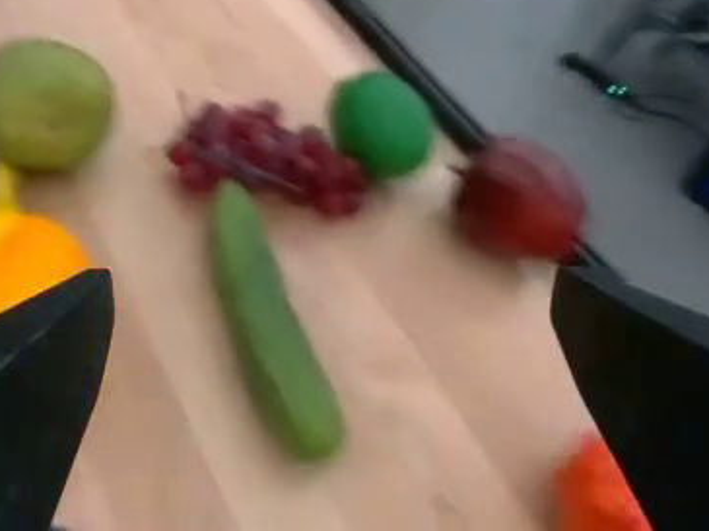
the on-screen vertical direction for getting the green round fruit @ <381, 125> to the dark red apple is down
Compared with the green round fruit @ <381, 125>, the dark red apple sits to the right in the photo.
